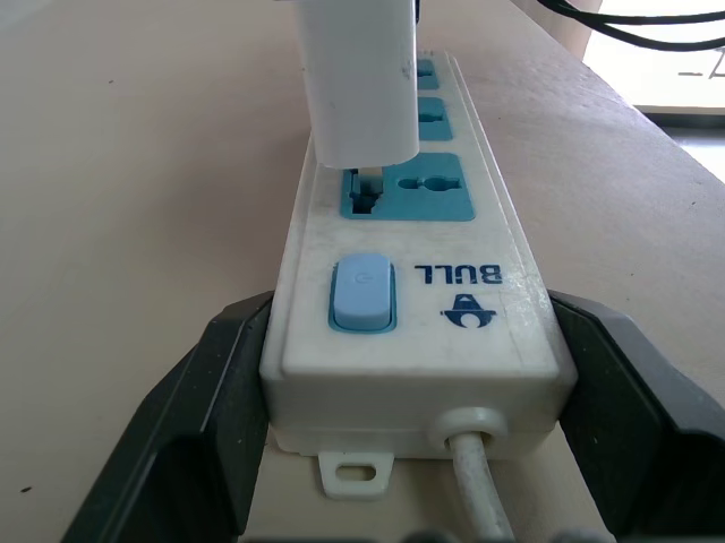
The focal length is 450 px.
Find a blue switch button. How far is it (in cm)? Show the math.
Position in the image: (364, 276)
Edges: (332, 292), (391, 292)
Size in the image = 391 - 332 = 59 px
Actual size ≈ 1.2 cm
Depth = focal length × actual size / size in the image = 450 × 1.2 / 59 = 9.2 cm
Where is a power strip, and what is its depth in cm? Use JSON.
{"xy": [438, 344], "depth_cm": 7.9}
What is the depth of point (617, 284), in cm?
14.1
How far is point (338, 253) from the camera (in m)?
0.100
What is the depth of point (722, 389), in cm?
11.4
